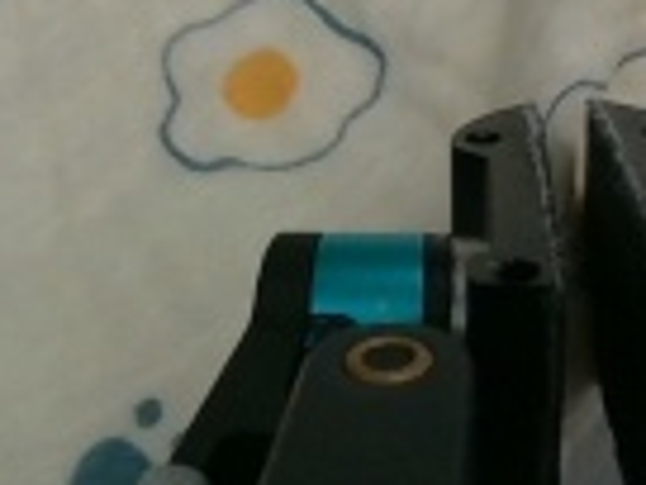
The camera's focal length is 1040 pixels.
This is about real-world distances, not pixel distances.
the point at 125,297 distance from the point at 325,102 = 3 centimetres.
farther one between the point at 534,159 and the point at 125,297 = The point at 125,297.
deeper of the point at 102,339 and the point at 501,468 = The point at 102,339.
measured depth of the point at 325,102 = 13 centimetres.
